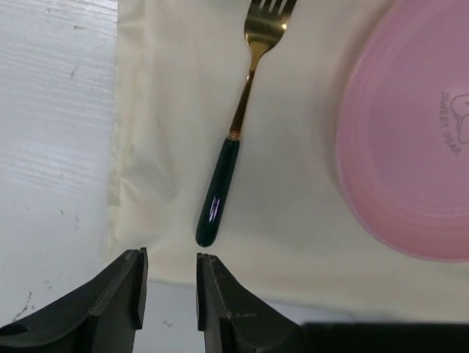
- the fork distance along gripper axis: 144 mm
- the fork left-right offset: right by 54 mm
